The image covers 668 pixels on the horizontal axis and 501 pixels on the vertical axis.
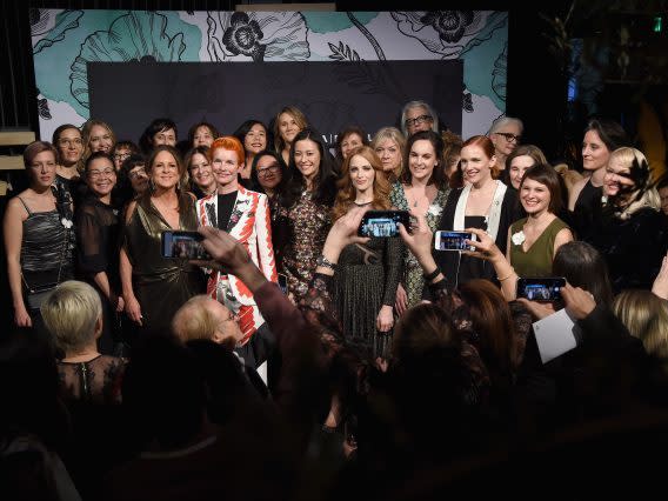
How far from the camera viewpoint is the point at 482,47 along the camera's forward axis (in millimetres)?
5988

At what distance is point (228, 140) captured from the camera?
12.9 ft

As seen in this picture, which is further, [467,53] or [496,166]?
[467,53]

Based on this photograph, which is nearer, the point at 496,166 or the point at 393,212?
the point at 393,212

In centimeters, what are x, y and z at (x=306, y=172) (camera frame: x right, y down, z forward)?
(-16, -44, 425)

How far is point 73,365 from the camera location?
2.28m

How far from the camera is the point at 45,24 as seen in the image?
5551 millimetres

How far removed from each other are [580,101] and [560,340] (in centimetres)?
346

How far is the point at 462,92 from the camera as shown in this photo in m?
6.01

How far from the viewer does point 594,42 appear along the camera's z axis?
1.34 meters

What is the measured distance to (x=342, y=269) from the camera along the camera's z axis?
3.89 metres

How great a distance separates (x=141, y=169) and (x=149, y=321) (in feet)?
3.27

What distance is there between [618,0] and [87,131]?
4221 mm

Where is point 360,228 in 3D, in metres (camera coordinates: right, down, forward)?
(0.10, -0.08, 2.92)

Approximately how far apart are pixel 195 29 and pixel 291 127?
1280 mm

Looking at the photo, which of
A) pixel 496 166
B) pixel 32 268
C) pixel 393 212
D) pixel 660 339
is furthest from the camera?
pixel 496 166

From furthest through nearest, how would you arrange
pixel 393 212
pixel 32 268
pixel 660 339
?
pixel 32 268
pixel 393 212
pixel 660 339

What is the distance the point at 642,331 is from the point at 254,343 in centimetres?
196

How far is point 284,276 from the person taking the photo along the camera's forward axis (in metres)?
4.25

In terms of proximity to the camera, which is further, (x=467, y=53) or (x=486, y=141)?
(x=467, y=53)

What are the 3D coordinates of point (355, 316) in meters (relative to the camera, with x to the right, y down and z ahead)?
(0.11, 0.34, 3.89)

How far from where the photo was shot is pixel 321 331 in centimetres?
201

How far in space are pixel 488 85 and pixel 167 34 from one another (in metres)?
2.54
